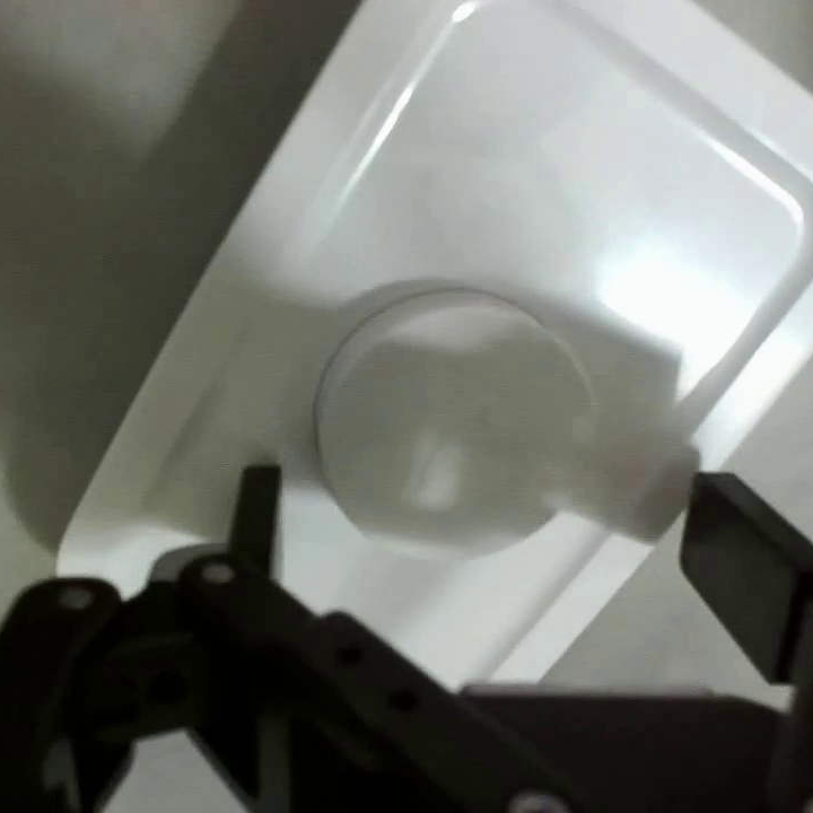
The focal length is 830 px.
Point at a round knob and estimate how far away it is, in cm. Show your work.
Location: (451, 429)
Edge pixels: (317, 390), (591, 450)
Apparent size = √((591 - 317)² + (450 - 390)²) = 280 px
Actual size ≈ 5.3 cm
Depth = focal length · actual size / apparent size = 830 · 5.3 / 280 = 15.7 cm
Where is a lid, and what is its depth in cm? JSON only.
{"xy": [564, 215], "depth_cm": 15.0}
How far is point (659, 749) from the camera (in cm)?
8.8
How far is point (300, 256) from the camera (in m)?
0.151
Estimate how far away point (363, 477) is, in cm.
15.3
